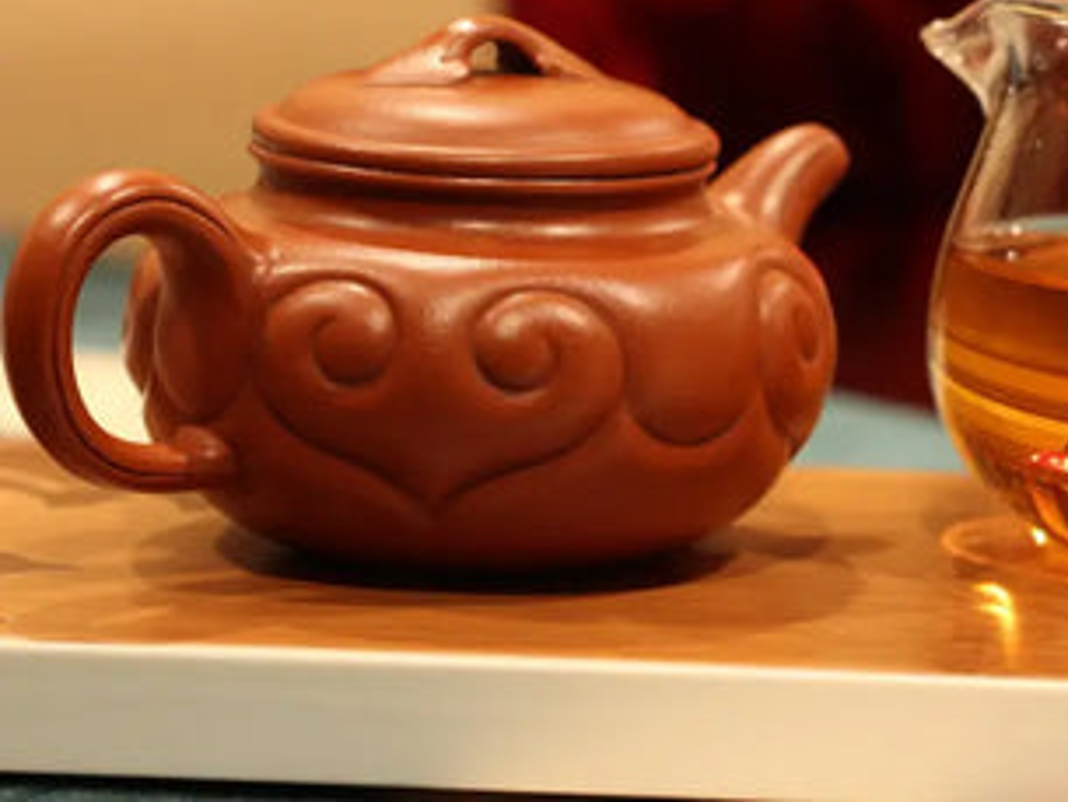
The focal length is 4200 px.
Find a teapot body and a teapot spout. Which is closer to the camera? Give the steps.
Teapot body: at (491, 379), depth: about 55.4 cm
Teapot spout: at (786, 176), depth: about 61.5 cm
Compare the depths: 55.4 < 61.5
Closer: teapot body
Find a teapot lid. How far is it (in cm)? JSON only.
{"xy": [484, 120], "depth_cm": 56.3}
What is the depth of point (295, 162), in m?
0.57
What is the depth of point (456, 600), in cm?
56.3
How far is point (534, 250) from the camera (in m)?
0.56
